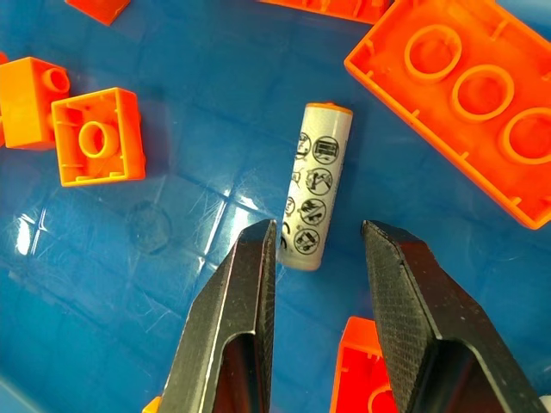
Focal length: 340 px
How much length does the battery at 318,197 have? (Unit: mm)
Approximately 50 millimeters.
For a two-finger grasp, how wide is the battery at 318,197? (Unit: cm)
Approximately 1.5 centimeters.
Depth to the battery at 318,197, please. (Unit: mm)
Approximately 102 millimeters.
